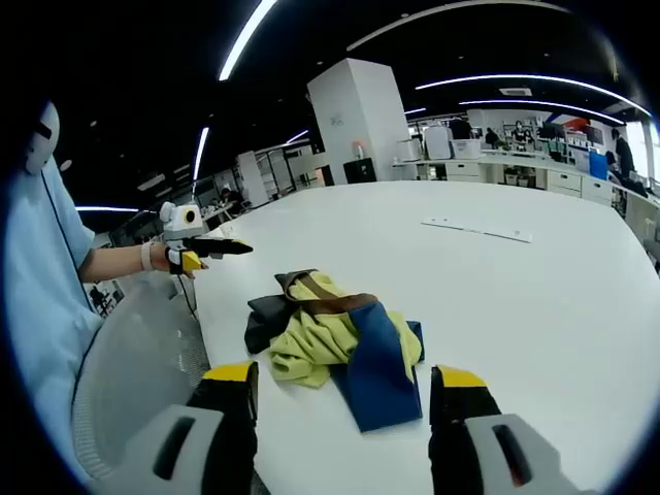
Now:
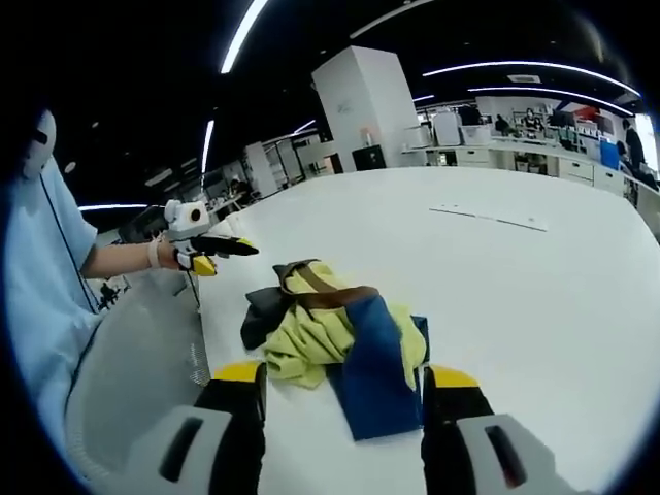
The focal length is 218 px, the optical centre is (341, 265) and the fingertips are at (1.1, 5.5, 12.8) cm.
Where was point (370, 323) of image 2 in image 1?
[372, 326]
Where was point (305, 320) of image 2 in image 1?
[311, 324]
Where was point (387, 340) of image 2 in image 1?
[388, 342]
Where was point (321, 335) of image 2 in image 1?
[327, 338]
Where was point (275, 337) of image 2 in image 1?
[281, 341]
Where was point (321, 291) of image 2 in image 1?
[323, 298]
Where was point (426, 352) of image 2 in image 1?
[421, 352]
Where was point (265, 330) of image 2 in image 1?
[269, 335]
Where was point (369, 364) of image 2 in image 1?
[372, 364]
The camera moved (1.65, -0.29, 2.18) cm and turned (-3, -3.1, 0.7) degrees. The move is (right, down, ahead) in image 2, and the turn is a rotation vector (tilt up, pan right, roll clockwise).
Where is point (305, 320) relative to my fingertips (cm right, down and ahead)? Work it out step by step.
Same point in image 1: (311, 324)
Lens distortion: small
With the camera's turn undone = (311, 324) rotated by (3, 3.1, -0.7) degrees = (324, 312)
Shift in x = 324 - 305 = 19 px
Pixels from centre = 324 - 341 = -17 px
Depth = (focal length * move right - pixels from centre * move ahead) / shift = (218 * 1.65 - (-17) * 2.18) / 19 = (359.7 - (-37.06)) / 19 = 396.76 / 19 = 20.9 cm
Right of the camera = (x - centre x) * depth / focal length = (305 - 341) * 20.9 / 218 = -3.5 cm
Down from the camera = (y - centre y) * depth / focal length = (320 - 265) * 20.9 / 218 = 5.3 cm
Offset = (right, down, depth) - fingertips = (-3.5, 5.3, 20.9) - (1.1, 5.5, 12.8) = (-4.6, -0.2, 8.1) cm
If I closed now, would that point be between the fingertips? no
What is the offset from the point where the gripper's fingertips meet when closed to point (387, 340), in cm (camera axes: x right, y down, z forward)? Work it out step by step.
Same point in image 1: (388, 342)
Lens distortion: too large to triangulate
Depth ~ 15.4 cm
Right of the camera ~ 3.4 cm
Down from the camera ~ 5.7 cm
Offset = (right, down, depth) - fingertips = (3.4, 5.7, 15.4) - (1.1, 5.5, 12.8) = (2.3, 0.2, 2.6) cm
If I closed now, would that point be between the fingertips? no
